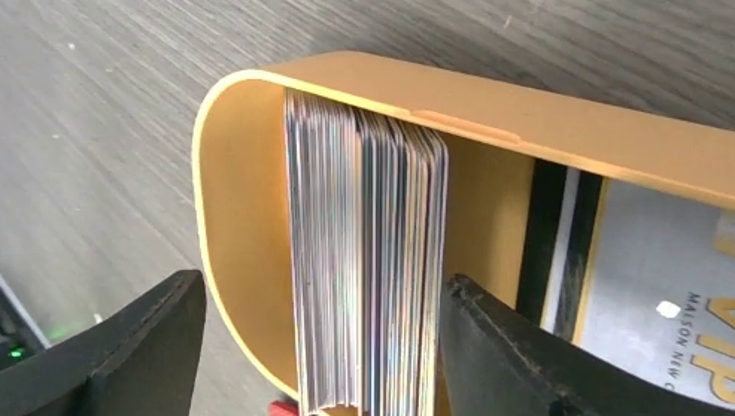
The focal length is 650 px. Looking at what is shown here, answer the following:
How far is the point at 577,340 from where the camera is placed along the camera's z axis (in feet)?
0.518

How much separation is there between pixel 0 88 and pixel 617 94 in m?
0.398

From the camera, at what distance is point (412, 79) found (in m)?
0.156

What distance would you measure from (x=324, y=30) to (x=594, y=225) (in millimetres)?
101

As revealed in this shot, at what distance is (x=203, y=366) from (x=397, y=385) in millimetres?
189

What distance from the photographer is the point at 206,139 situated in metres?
0.187

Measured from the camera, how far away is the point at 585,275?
15.3 centimetres

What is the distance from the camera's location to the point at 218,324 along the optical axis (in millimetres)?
308

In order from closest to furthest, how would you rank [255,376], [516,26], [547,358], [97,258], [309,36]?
[547,358], [516,26], [309,36], [255,376], [97,258]

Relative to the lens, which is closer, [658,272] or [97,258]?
[658,272]

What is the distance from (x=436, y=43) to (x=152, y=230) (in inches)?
8.06

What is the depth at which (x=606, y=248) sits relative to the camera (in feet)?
0.483

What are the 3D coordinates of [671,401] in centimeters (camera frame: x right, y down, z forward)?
(3.5, 2.2, 7.5)

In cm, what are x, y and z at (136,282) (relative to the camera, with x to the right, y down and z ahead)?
(-13.2, 4.2, 35.9)

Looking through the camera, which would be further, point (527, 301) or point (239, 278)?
point (239, 278)

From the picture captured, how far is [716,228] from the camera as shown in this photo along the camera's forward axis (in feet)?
0.424

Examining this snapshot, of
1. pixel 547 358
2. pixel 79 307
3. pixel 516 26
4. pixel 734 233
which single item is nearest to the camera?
pixel 547 358

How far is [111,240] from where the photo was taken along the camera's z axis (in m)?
0.364

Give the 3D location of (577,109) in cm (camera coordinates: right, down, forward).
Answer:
(4.4, -2.1, 13.9)

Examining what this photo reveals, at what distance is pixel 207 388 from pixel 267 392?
59mm

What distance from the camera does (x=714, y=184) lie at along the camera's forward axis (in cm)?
10.4

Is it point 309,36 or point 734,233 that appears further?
point 309,36

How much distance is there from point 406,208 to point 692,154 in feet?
0.206
